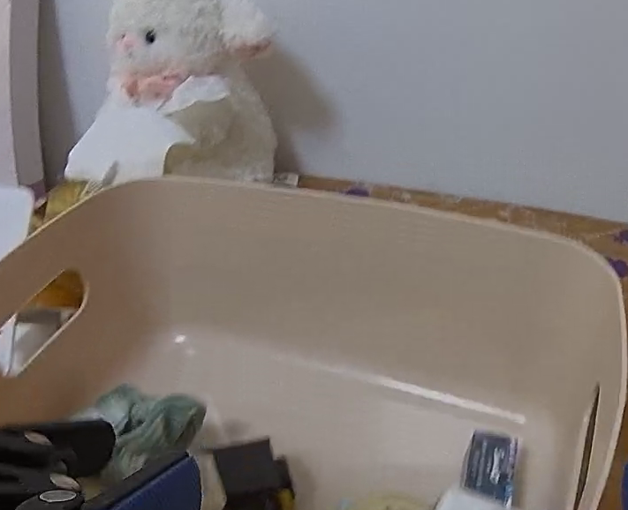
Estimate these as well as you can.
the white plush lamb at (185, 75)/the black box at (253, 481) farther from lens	the white plush lamb
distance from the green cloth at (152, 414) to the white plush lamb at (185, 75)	304 millimeters
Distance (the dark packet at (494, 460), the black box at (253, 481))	119 millimeters
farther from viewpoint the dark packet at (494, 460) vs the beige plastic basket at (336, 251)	the beige plastic basket
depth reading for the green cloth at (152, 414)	325 millimeters
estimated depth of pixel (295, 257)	377 millimeters
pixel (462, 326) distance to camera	352 millimeters
